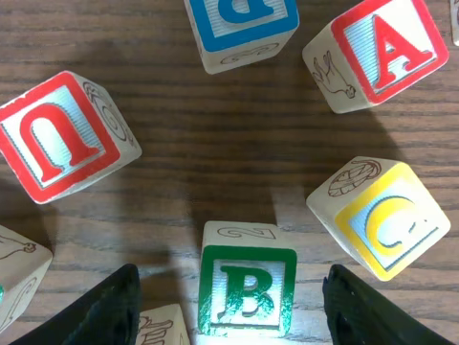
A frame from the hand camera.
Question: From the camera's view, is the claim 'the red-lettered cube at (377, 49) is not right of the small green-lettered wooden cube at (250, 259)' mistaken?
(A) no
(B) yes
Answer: (B) yes

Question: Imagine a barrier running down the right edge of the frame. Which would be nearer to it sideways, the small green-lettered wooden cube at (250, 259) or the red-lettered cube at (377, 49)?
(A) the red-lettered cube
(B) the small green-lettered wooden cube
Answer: (A) the red-lettered cube

